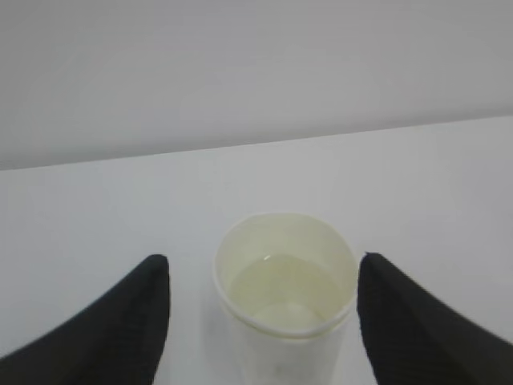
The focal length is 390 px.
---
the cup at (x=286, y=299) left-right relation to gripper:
right
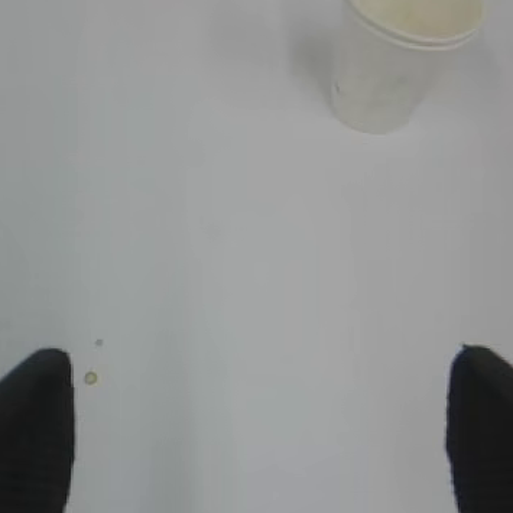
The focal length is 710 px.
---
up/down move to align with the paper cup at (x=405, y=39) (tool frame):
2.5cm up
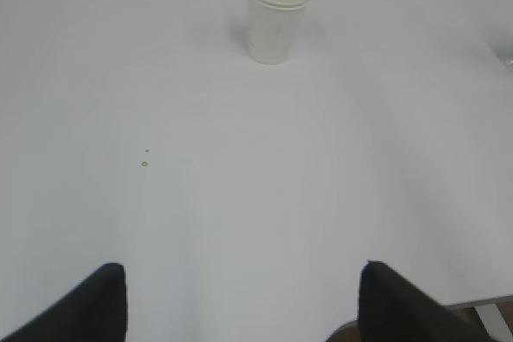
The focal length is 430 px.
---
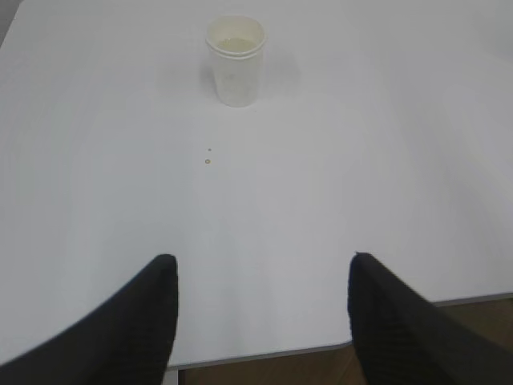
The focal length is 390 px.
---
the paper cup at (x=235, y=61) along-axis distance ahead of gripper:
34.9cm
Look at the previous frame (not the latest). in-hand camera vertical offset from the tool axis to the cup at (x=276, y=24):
6.5cm up
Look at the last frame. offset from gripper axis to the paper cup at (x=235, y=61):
2.7cm left, 3.8cm up
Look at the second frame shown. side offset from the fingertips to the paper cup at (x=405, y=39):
7.6cm right
